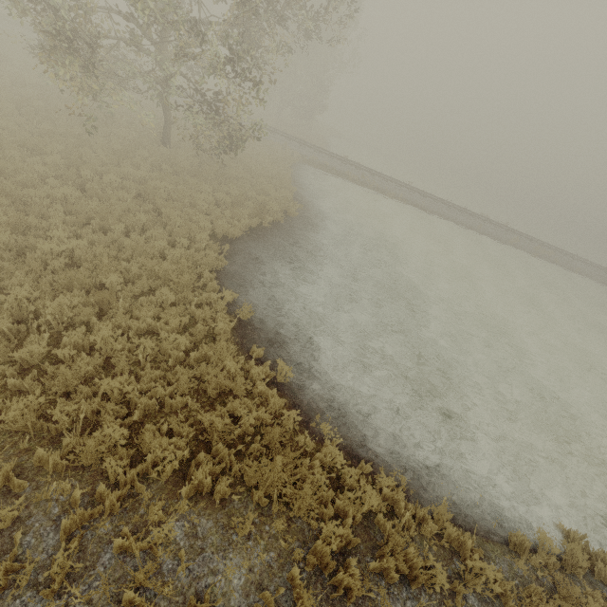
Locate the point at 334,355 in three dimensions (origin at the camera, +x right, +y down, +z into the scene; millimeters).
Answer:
(917, 1538, 9031)

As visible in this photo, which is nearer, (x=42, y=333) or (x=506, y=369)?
(x=42, y=333)

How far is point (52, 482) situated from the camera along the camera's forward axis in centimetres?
444

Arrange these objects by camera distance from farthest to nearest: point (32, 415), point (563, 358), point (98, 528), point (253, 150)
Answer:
point (253, 150)
point (563, 358)
point (32, 415)
point (98, 528)

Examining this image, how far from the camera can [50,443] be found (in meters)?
4.87

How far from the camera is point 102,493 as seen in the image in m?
4.41

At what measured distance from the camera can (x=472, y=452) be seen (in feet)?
26.7

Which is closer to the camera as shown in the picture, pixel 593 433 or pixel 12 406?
pixel 12 406

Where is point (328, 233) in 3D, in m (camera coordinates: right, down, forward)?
(1.32, -3.67, 15.99)

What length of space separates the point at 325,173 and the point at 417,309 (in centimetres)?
1774

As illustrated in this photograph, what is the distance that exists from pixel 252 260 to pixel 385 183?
22016 mm

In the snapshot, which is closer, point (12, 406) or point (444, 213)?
point (12, 406)

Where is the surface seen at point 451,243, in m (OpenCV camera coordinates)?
(12.20, -4.95, 24.94)

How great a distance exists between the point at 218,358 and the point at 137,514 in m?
3.20

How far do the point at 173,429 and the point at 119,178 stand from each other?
10.9m

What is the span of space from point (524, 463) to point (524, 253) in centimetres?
2820

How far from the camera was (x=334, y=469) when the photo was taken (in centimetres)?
601

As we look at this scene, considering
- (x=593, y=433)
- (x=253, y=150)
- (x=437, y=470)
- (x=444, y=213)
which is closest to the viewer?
(x=437, y=470)

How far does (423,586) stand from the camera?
5.01m

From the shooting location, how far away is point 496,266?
969 inches

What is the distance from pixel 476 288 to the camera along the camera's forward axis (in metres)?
18.3

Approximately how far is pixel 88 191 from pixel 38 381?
7155 millimetres
